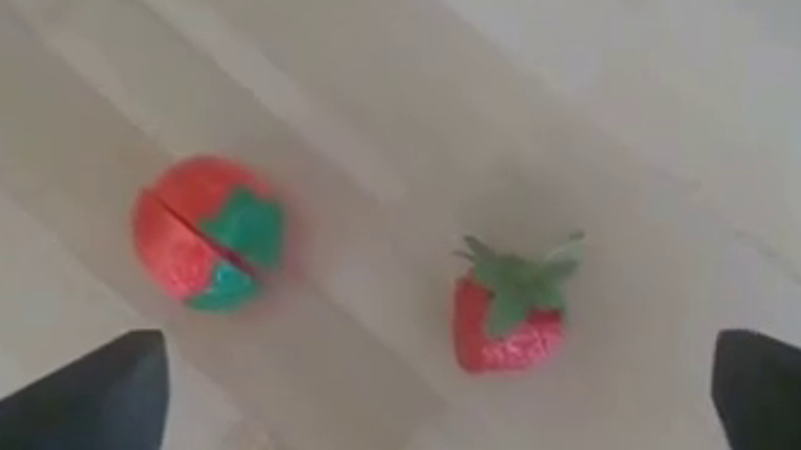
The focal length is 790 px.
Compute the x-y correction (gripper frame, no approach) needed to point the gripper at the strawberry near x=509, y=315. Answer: Right: 2.7cm / down: 3.4cm
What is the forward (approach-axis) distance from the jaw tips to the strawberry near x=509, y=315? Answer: About 9.7cm
